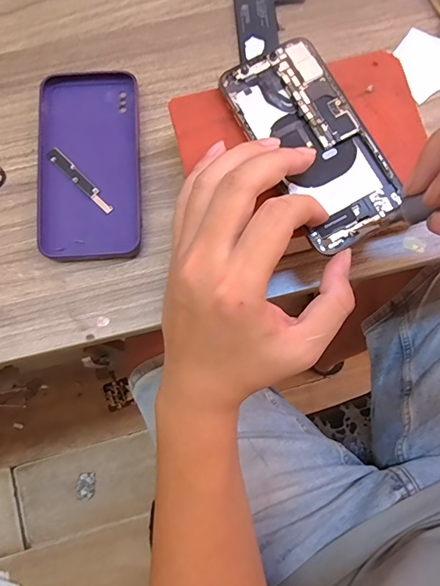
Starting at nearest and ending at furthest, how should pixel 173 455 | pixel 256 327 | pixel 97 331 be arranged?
pixel 256 327 < pixel 173 455 < pixel 97 331

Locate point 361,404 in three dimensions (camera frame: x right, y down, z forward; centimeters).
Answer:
(19.9, 15.6, 56.8)

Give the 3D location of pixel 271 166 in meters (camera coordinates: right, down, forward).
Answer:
(0.029, -0.069, 0.233)

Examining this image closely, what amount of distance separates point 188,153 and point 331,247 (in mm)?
113

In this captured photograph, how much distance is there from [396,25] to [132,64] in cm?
21.3

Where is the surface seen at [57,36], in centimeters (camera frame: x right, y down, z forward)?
(-12.9, -20.3, 34.6)

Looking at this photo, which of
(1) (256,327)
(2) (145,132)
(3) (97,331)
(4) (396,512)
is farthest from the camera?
(4) (396,512)

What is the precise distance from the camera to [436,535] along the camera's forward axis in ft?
1.073

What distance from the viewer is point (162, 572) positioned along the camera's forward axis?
0.282 meters

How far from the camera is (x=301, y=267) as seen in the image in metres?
0.302

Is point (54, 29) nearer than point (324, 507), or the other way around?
point (54, 29)

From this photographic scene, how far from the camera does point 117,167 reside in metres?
0.316

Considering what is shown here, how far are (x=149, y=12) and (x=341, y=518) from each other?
0.484 m

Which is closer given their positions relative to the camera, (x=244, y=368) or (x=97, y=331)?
(x=244, y=368)

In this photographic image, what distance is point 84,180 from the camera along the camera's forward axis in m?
0.314

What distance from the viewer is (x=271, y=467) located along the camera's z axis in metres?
0.413

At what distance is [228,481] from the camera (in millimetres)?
268

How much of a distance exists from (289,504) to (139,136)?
0.359 metres

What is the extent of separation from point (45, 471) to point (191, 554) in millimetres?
836

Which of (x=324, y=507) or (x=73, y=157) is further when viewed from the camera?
(x=324, y=507)

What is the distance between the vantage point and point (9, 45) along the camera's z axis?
34.7cm

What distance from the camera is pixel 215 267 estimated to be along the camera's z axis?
8.71 inches

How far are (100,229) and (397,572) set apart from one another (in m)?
0.334
